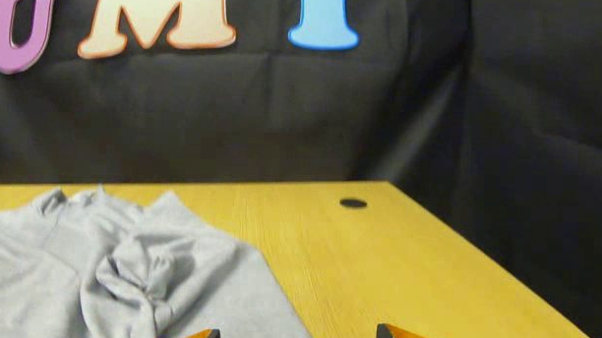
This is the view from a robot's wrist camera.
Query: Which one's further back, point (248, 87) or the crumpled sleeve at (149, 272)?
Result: point (248, 87)
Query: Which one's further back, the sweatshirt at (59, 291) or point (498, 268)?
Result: point (498, 268)
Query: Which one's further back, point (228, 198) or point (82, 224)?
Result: point (228, 198)
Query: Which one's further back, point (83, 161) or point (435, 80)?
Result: point (435, 80)
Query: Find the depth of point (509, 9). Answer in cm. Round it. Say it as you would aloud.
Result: sixty-six centimetres
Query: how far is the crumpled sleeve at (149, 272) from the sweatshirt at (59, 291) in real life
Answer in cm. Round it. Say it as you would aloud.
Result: eleven centimetres
